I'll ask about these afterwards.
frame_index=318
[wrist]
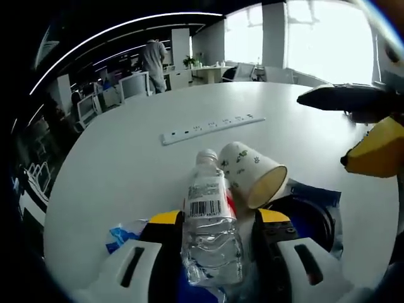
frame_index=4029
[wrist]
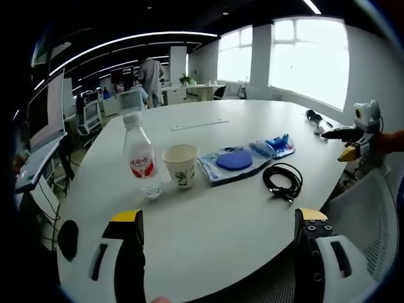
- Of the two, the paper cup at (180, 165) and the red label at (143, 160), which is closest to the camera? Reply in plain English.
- The red label is closest.
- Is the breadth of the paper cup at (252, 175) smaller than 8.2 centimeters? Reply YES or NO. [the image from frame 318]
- YES
